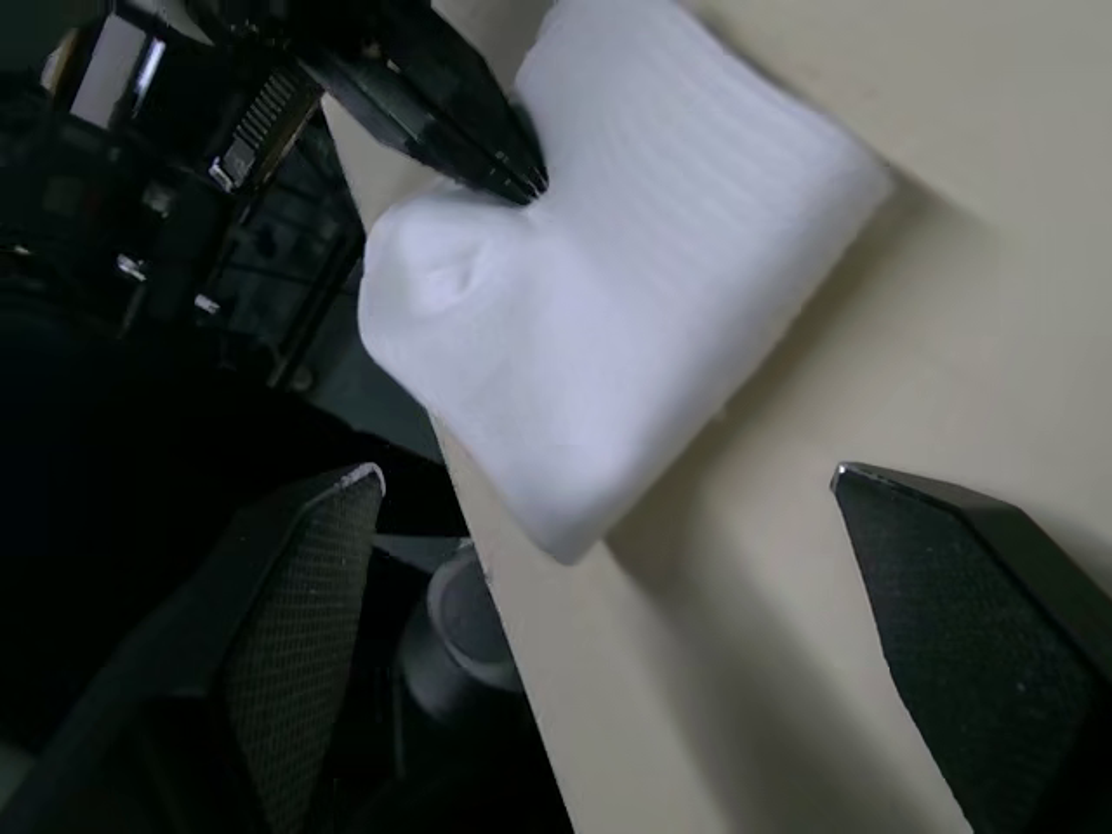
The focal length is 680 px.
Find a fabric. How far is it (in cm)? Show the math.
Pixel: (577, 329)
Opposite edges: (454, 433), (751, 70)
Size in pixels = √((751 − 454)² + (433 − 70)²) = 469 px
Real size ≈ 9.2 cm
Depth = focal length × real size ÷ size in pixels = 680 × 9.2 ÷ 469 = 13.3 cm
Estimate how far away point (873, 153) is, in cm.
11.0
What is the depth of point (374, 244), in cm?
18.1
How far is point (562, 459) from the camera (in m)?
0.129
